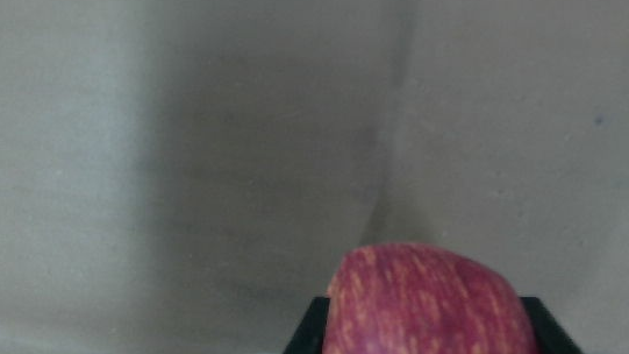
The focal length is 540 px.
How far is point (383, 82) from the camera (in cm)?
15.6
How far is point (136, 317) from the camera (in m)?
0.178
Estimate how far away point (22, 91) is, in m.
0.161
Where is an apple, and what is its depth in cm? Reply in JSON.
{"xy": [429, 348], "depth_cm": 10.6}
